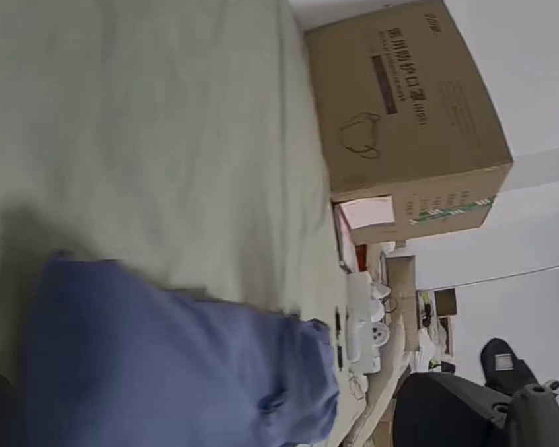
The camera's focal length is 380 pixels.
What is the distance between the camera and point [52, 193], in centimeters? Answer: Roughly 15.3 centimeters.
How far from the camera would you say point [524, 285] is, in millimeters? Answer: 2964 millimeters.
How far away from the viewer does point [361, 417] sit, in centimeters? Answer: I'd say 117.1 centimeters.
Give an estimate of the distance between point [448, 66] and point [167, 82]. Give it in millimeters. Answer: About 962 millimeters.
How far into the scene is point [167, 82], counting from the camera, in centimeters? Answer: I'd say 27.1 centimeters.
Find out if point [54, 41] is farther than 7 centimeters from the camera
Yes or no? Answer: Yes.
